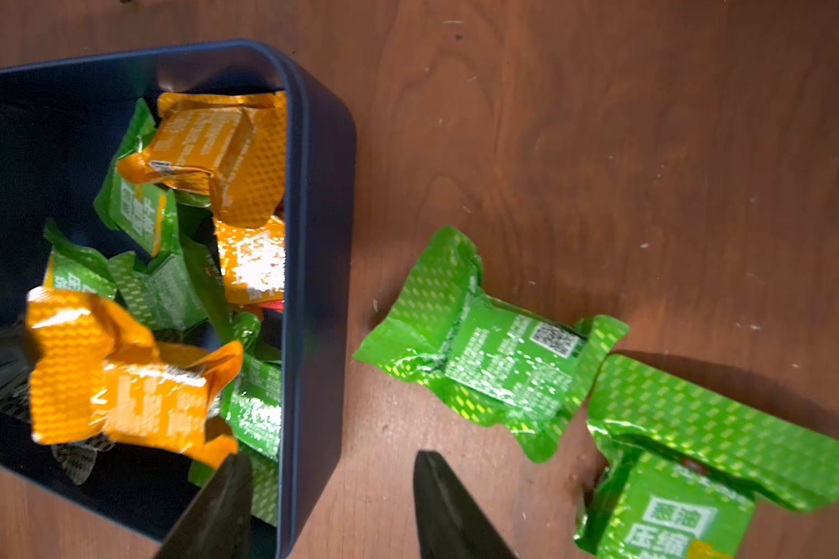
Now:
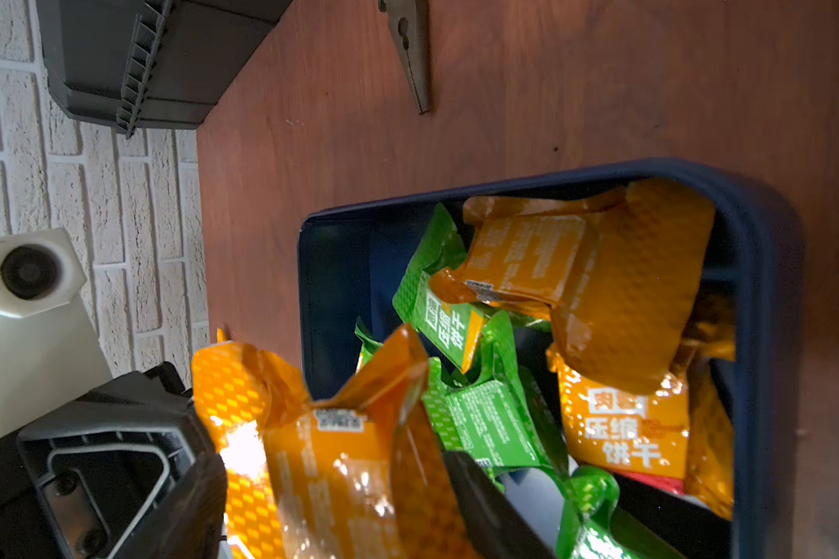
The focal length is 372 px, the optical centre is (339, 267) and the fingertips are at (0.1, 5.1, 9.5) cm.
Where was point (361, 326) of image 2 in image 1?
[53, 227]
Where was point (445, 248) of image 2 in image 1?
[140, 140]
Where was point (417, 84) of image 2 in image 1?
out of view
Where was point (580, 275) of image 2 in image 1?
[236, 156]
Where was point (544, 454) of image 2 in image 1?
[211, 309]
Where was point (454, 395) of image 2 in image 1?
[146, 280]
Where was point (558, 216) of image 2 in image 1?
[225, 108]
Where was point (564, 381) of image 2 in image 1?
[221, 240]
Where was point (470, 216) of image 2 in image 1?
[164, 110]
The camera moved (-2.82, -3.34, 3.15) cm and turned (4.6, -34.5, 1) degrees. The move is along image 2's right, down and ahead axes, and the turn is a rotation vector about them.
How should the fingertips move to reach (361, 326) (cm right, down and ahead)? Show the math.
Same point in image 1: (53, 227)
Lens distortion: small, but non-square pixels can throw off triangulation
Estimated depth ≈ 24.0 cm
Right of the camera ≈ 1.4 cm
Down from the camera ≈ 3.5 cm
From the fingertips = (right, down, depth) - fingertips = (1.4, 3.5, 24.0) - (0.1, 5.1, 9.5) = (1.3, -1.6, 14.5) cm
Is that point where the fingertips would close? no
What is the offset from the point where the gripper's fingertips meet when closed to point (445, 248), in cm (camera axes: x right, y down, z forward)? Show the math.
Same point in image 1: (140, 140)
Lens distortion: small
With the camera's turn undone = (140, 140) rotated by (-4.6, 34.5, -1) degrees = (380, 187)
Parallax in x = 380 - 445 = -65 px
Pixels from centre = 380 - 339 = 41 px
Depth = (focal length * move right - pixels from centre * move ahead) / parallax = (372 * (-2.82) - 41 * 3.15) / (-65) = (-1049.04 - 129.15) / (-65) = -1178.19 / (-65) = 18.1 cm
Right of the camera = (x - centre x) * depth / focal length = (445 - 339) * 18.1 / 372 = 5.2 cm
Down from the camera = (y - centre y) * depth / focal length = (248 - 267) * 18.1 / 372 = -0.9 cm
From the fingertips = (right, down, depth) - fingertips = (5.2, -0.9, 18.1) - (0.1, 5.1, 9.5) = (5.1, -6.0, 8.6) cm
Is that point where the fingertips would close? no
